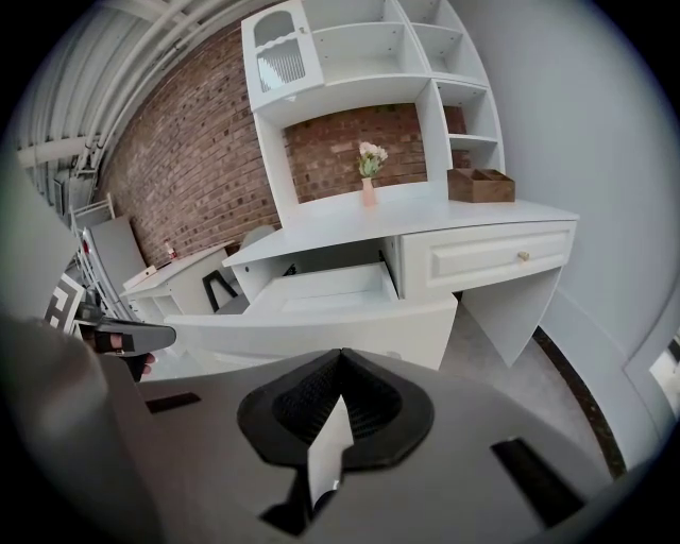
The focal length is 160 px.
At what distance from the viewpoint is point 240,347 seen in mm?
161

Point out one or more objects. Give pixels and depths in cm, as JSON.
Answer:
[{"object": "shut drawer", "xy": [483, 258], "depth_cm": 27.8}]

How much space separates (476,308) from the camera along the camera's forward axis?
2.822 feet

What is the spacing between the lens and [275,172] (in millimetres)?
602

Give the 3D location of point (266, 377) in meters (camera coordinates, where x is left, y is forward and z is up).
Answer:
(0.036, 0.065, -0.053)

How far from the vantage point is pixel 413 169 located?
762 mm

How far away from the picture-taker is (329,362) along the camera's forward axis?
0.301 ft

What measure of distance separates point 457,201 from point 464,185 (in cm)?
7.3

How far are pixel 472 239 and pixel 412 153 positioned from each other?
75.1 centimetres

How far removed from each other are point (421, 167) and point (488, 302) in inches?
34.24

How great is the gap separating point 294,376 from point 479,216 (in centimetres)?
41.4

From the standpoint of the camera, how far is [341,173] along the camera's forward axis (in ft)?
2.651

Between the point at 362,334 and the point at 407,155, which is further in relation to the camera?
the point at 407,155

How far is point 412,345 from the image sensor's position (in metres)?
0.132

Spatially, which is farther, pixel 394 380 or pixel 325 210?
pixel 325 210

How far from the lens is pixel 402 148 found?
718mm

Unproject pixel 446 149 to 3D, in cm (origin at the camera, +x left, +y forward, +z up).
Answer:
(-40.7, 46.5, 46.5)

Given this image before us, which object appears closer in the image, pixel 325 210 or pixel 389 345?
pixel 389 345
